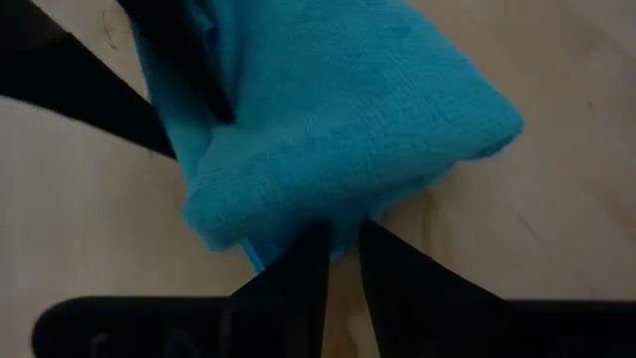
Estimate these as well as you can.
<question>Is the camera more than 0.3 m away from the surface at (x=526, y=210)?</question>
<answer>nope</answer>
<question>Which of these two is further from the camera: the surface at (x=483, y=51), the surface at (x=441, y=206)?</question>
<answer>surface at (x=483, y=51)</answer>
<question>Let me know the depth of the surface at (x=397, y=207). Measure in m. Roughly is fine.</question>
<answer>0.11</answer>
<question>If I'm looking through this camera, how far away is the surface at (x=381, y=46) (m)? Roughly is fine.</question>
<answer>0.10</answer>
